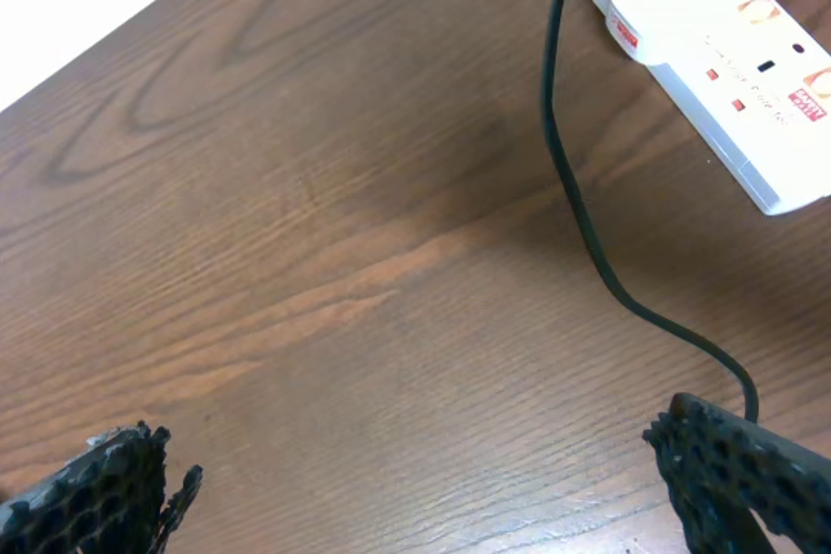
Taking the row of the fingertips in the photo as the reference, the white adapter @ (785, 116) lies above it.
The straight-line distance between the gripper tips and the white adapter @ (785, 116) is 0.28 metres.
